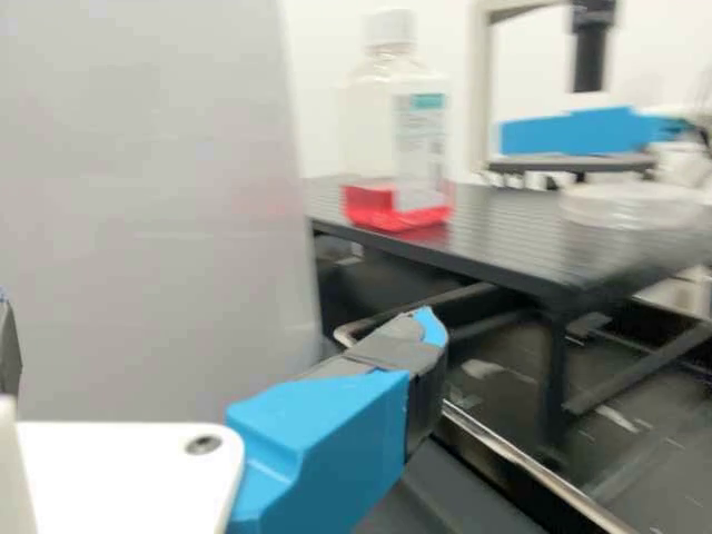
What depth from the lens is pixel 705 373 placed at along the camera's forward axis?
42.0 centimetres

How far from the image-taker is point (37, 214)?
0.28m

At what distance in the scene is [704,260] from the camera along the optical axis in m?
0.31

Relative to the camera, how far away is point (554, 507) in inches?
10.38

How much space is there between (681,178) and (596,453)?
35.7 centimetres

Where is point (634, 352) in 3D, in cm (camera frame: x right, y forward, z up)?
(25.6, 45.9, -7.6)

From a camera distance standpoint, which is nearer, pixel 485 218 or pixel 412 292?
pixel 485 218

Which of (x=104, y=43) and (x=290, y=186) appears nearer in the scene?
(x=104, y=43)

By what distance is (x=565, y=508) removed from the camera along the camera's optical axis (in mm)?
255

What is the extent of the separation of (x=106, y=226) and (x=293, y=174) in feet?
0.47

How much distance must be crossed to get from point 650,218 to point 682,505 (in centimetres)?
17.2

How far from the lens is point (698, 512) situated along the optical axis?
286 millimetres

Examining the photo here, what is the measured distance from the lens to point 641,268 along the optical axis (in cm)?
26.4

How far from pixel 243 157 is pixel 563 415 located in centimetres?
26.4

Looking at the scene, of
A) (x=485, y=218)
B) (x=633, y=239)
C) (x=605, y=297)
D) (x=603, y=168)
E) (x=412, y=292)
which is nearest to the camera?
(x=605, y=297)

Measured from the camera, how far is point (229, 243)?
14.31 inches

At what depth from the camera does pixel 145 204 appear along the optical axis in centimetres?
32.0

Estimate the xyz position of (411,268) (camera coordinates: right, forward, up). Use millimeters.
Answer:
(84, 724, 0)

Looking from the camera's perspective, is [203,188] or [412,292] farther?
[412,292]

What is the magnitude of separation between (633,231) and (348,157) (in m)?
0.20

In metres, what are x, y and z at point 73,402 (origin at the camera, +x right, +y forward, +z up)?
(-0.178, 0.322, -0.085)

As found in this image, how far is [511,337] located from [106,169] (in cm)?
38.9

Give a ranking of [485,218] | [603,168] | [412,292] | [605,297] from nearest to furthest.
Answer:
[605,297] < [485,218] < [603,168] < [412,292]
